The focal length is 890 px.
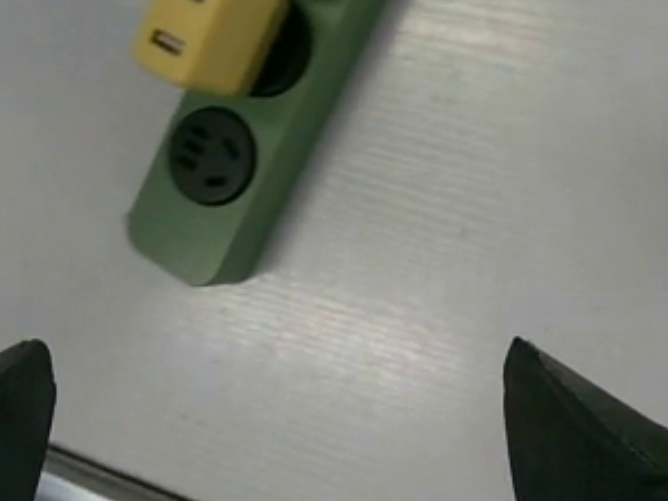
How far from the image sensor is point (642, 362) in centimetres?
30.5

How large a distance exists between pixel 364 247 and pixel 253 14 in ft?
0.324

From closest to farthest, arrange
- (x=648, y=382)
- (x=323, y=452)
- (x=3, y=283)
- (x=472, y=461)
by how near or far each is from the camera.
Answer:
(x=648, y=382)
(x=472, y=461)
(x=323, y=452)
(x=3, y=283)

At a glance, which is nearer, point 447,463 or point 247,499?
point 447,463

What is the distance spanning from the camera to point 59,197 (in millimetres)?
390

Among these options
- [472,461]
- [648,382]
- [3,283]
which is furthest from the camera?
[3,283]

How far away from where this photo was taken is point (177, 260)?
0.336 metres

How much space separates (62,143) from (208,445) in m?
0.147

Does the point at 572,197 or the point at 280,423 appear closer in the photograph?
the point at 572,197

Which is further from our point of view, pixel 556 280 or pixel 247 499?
pixel 247 499

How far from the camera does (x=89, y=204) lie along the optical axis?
15.12 inches

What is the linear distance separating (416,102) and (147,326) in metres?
0.148

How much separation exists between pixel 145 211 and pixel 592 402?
9.91 inches

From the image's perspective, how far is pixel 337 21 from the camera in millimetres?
308

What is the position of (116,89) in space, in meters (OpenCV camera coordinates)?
(-0.093, -0.069, 0.376)

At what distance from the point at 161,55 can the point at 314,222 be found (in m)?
0.096

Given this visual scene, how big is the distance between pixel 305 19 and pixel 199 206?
79mm

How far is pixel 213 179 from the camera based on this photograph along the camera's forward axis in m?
0.327

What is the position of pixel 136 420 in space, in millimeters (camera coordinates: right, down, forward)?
(-86, 74, 381)

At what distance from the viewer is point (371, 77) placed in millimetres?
335

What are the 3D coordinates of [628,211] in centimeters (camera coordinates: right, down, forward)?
(10.0, -1.3, 30.4)

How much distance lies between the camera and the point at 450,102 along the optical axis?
0.324 m

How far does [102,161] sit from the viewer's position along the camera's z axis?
380mm
